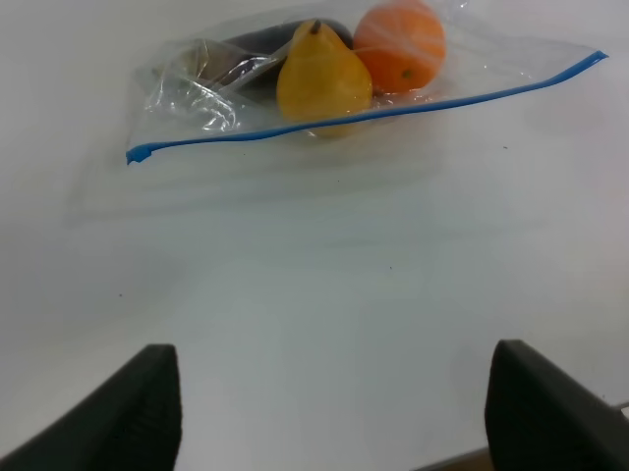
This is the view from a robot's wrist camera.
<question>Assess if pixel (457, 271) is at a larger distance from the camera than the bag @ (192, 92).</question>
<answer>no</answer>
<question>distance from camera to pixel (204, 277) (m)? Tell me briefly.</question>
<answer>Pixel (204, 277) has a depth from the camera of 0.415 metres.</answer>
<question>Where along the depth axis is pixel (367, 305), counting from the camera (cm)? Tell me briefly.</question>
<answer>In this image, the depth of pixel (367, 305) is roughly 40.9 centimetres.</answer>
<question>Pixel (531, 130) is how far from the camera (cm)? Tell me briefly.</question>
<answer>Pixel (531, 130) has a depth from the camera of 51.5 centimetres.</answer>
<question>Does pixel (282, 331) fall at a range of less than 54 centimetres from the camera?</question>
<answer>yes</answer>
